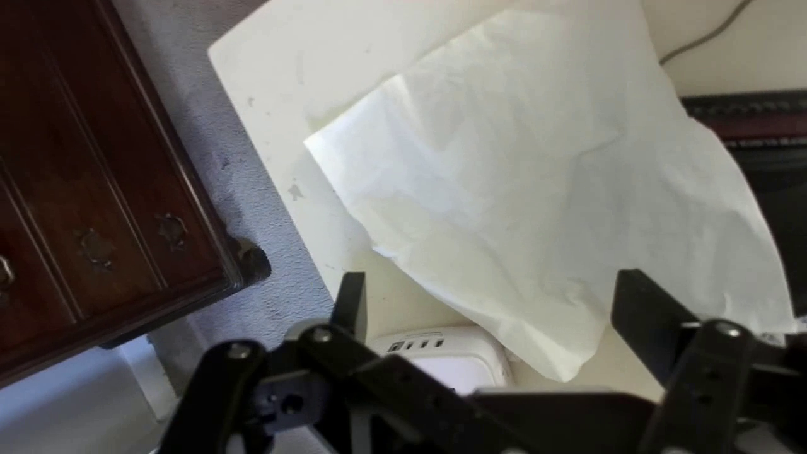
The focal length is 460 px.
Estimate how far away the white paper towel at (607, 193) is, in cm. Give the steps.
Actual size ≈ 17.6 cm
Endpoints: (437, 296), (710, 132)
Apparent size = √((710 − 437)² + (296 − 132)²) = 318 px
Depth = focal length × actual size / apparent size = 460 × 17.6 / 318 = 25.5 cm
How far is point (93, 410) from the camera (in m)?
1.015
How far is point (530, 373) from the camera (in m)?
0.301
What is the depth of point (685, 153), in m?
0.243
